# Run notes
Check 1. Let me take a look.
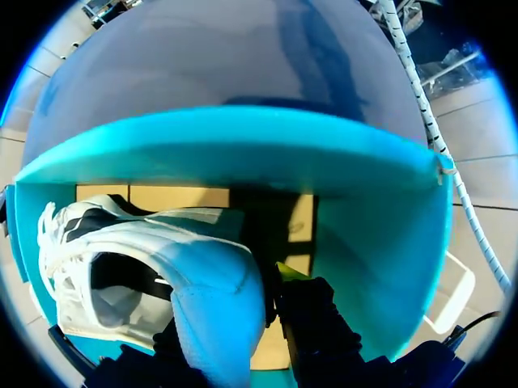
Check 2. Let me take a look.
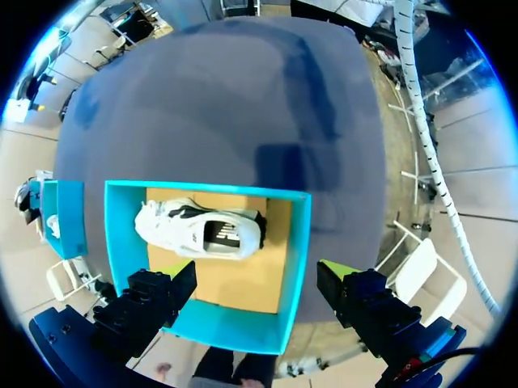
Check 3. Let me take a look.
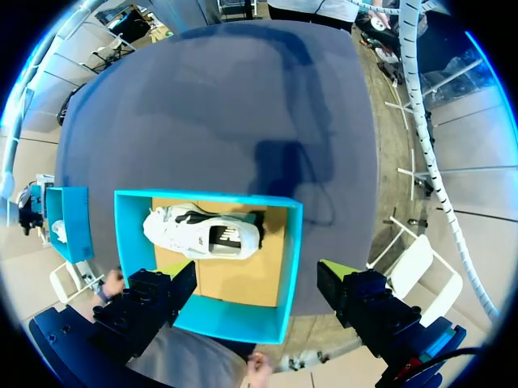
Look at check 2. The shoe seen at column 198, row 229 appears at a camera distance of 26.2 centimeters.
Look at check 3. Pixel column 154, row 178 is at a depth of 40.8 centimeters.
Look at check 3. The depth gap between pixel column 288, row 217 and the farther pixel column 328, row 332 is 82.9 centimeters.
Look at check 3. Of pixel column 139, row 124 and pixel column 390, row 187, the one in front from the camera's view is pixel column 139, row 124.
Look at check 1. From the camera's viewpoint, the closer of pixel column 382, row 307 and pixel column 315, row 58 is pixel column 382, row 307.
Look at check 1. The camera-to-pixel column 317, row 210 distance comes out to 16.7 centimeters.
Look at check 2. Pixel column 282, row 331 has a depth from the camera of 24.0 centimeters.
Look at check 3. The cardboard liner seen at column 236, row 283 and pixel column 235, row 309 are 7.5 centimeters apart.
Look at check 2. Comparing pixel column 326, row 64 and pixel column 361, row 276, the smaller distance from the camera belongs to pixel column 361, row 276.
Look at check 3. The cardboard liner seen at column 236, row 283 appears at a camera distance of 39.7 centimeters.
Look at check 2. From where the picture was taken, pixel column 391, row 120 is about 102.8 centimeters away.
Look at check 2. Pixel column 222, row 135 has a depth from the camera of 36.0 centimeters.
